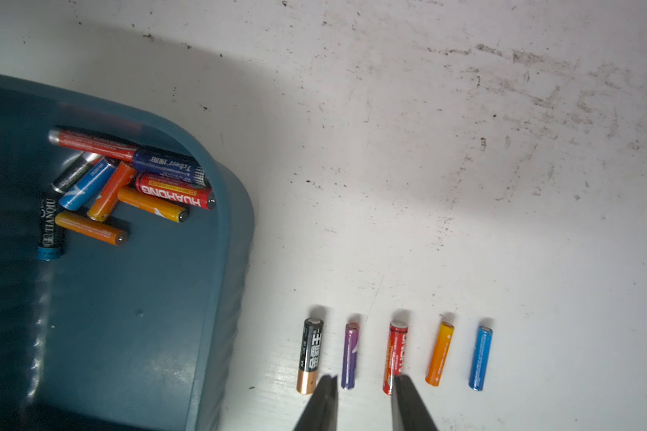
> Give the depth of the orange battery at <157, 206> relative to the camera. Answer in inches.
7.0 in
> how far left or right do the fingers have to go to be in line with the blue battery at <483, 332>
Answer in inches.
right: 3.5 in
> Is the red battery at <398, 327> leftward or rightward of the gripper?
right
> how far to strafe and how far to raise or lower to aim at the orange battery at <157, 206>
Answer in inches.
left: 5.3 in, up: 1.0 in
